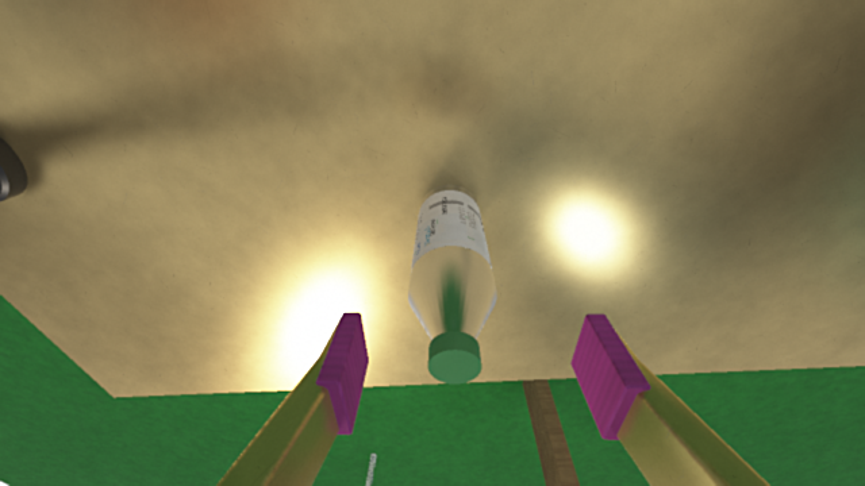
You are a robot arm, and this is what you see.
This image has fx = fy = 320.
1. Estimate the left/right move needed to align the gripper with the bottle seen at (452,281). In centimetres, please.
0.2 centimetres to the left.
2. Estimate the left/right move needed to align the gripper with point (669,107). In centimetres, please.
18.8 centimetres to the right.
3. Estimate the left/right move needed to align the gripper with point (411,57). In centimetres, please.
3.5 centimetres to the left.
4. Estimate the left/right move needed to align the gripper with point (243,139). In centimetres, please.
19.6 centimetres to the left.
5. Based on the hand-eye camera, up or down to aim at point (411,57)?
Up.
